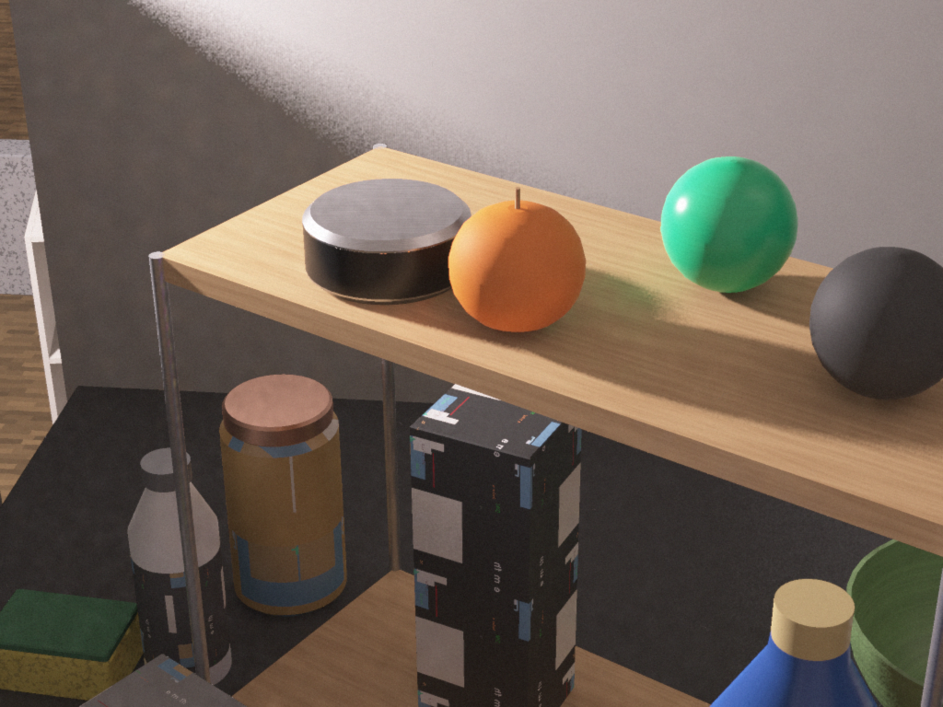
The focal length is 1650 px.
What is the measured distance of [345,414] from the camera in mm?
1358

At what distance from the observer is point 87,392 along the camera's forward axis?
139.3 cm

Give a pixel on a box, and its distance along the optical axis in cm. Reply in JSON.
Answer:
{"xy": [494, 553], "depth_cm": 92.5}

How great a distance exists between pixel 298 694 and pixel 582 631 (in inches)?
7.85

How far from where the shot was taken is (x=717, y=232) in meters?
0.781

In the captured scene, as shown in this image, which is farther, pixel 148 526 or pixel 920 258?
pixel 148 526

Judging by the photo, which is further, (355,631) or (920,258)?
(355,631)

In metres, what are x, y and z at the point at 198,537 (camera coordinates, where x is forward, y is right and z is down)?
(1.009, -0.167, 0.112)

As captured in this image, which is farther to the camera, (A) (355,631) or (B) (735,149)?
(B) (735,149)

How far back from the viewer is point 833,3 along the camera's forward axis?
1177 mm

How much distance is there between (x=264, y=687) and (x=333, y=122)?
0.448 m

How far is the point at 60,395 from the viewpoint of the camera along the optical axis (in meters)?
2.016

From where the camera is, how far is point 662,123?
123.4 cm

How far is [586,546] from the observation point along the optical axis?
1.193 m

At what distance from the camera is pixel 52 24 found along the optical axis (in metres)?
1.249

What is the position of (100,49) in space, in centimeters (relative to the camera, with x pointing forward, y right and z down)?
(125.4, -28.2, -23.1)

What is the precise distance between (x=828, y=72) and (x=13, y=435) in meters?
2.143

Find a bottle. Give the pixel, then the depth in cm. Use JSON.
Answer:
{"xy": [168, 571], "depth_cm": 100.9}

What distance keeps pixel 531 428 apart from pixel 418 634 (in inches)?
6.26
